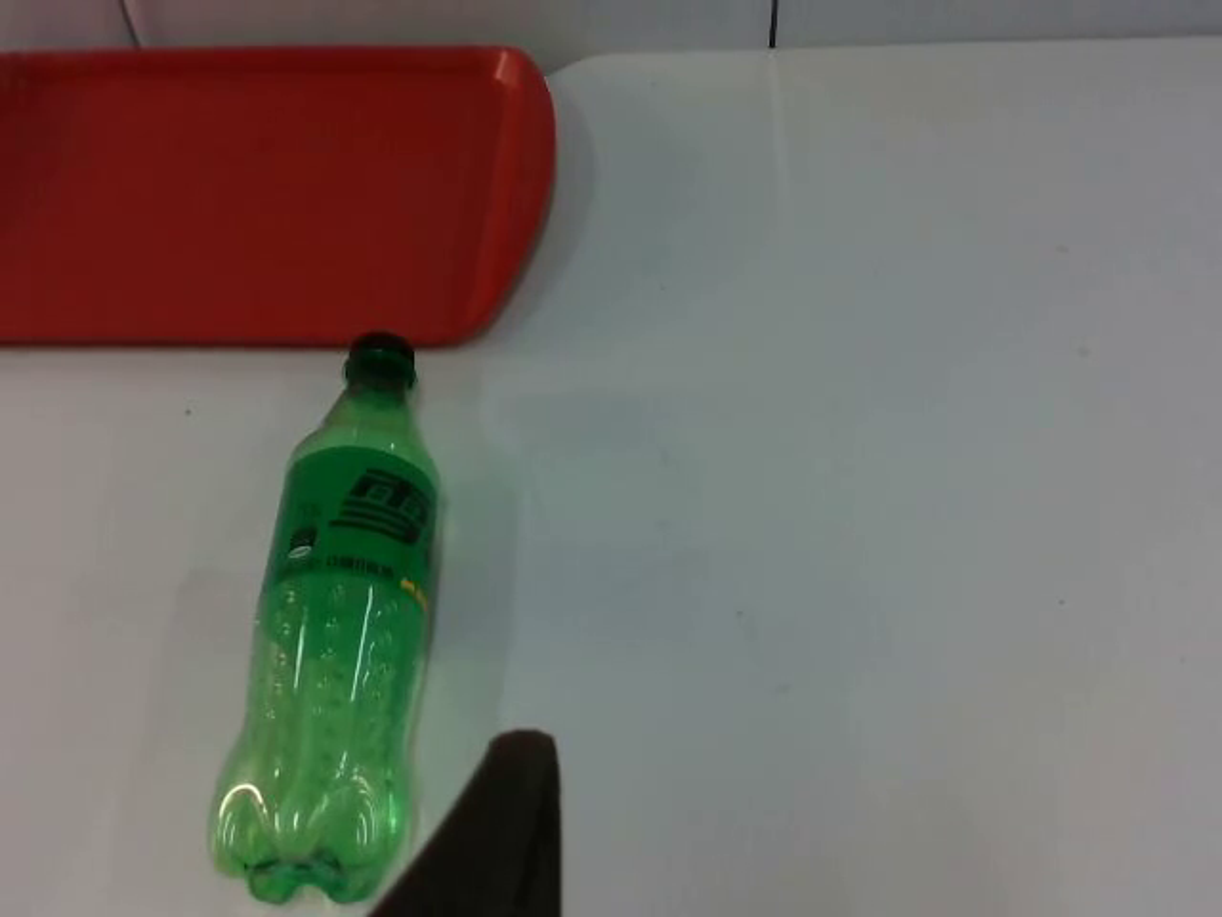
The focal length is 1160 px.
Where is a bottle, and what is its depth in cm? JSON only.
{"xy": [312, 807], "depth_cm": 37.7}
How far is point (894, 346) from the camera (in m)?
0.564
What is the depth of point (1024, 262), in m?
0.601
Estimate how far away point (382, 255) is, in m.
0.614
